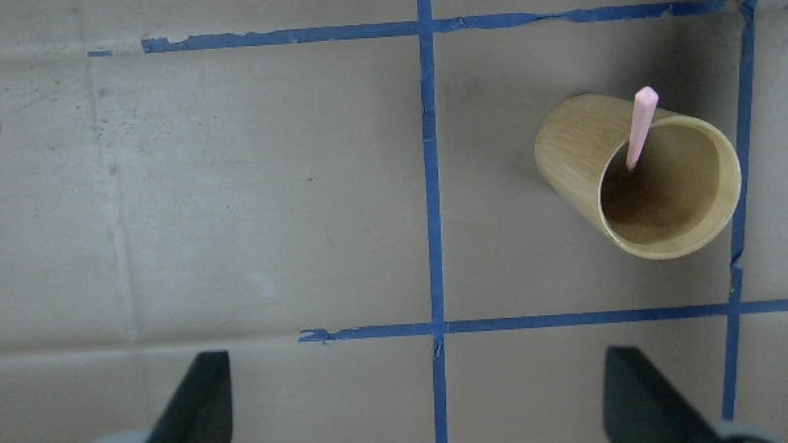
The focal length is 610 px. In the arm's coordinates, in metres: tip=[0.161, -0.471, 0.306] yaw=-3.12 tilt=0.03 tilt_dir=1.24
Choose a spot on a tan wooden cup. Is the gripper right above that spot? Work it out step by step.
Tan wooden cup: at (663, 211)
Going straight down, the gripper lands at: (389, 168)
Offset right in the image ≈ 0.174 m
Offset up in the image ≈ -0.018 m
Image right, in the arm's axes = (cos(yaw), sin(yaw)) = (cos(-3.12), sin(-3.12)) = (-1.000, -0.022)
Image up, in the arm's axes = (-sin(yaw), cos(yaw)) = (0.022, -1.000)
Move = offset right × image right + offset up × image up = 0.174 × (-1.000, -0.022) + (-0.018) × (0.022, -1.000) = (-0.174, 0.014) m
Target = tip + move = (0.161, -0.471) + (-0.174, 0.014) = (-0.013, -0.457) m
Distance to move = √((-0.174)² + 0.014²) = 0.175 m
Lined up (within 0.02 m)? 0.175 ≥ 0.02, so no
